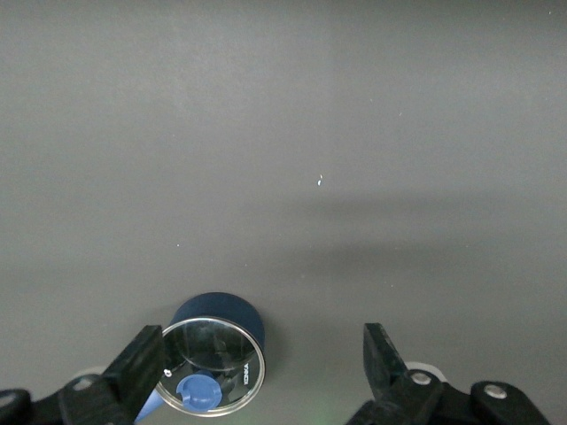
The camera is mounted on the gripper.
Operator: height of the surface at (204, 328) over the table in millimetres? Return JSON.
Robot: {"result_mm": 81}
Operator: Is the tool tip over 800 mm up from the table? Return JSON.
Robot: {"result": false}
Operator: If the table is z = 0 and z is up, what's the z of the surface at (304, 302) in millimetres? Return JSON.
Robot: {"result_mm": 0}
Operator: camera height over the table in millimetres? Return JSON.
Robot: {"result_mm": 505}
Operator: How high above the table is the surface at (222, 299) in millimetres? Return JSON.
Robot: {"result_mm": 18}
